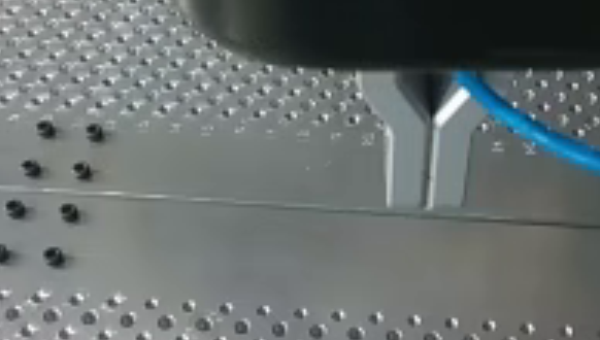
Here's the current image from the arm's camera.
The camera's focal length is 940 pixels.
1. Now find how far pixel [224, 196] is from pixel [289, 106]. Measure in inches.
About 3.1 in
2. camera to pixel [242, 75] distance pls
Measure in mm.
About 613 mm
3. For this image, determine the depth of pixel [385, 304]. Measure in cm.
About 50.4 cm
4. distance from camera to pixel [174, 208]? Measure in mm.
About 547 mm
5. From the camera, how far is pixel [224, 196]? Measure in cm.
About 55.2 cm
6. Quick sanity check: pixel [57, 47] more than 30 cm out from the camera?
Yes
